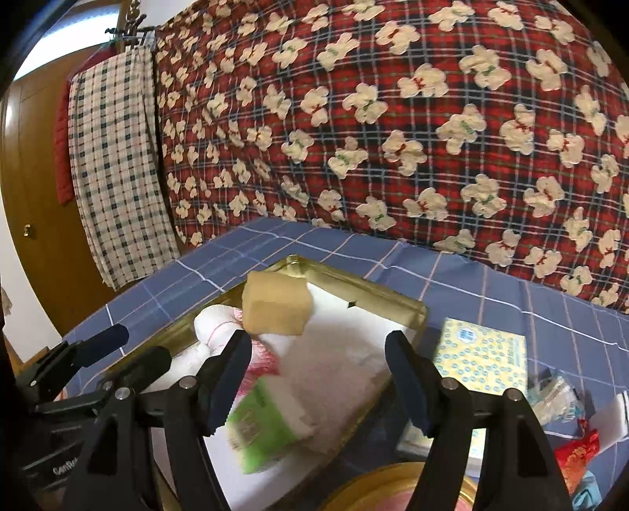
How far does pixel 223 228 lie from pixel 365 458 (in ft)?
2.497

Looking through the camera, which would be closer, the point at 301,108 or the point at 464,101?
the point at 464,101

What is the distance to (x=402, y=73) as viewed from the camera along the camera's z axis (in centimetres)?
25.6

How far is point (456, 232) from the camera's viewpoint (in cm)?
36.1

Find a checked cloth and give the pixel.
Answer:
[114, 165]

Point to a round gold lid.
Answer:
(393, 486)

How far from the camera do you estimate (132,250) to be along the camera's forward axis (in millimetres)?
769

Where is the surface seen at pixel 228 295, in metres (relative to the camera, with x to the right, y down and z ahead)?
(-0.101, 0.028, 0.262)

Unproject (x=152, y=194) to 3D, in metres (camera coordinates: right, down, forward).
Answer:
(-0.625, -0.290, 0.730)

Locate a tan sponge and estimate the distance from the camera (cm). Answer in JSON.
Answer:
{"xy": [275, 311], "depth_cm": 22.6}

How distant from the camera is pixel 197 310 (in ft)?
0.777

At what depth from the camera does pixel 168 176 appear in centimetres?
74.1

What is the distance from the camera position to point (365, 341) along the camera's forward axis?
24.5 cm

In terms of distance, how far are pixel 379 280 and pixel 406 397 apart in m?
0.274

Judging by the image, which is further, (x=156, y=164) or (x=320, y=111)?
(x=156, y=164)

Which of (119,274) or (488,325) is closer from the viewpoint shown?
(488,325)

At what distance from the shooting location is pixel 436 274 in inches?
13.73

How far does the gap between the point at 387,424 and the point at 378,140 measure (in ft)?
1.263

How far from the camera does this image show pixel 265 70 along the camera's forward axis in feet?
1.178

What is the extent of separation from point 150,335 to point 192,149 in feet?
2.067

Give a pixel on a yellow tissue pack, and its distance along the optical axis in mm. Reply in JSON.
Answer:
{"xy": [484, 358], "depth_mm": 153}

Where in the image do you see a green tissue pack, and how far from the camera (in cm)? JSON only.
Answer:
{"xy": [263, 431], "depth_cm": 13.2}

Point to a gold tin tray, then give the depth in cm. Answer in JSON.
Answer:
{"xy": [374, 297], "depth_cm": 26.4}
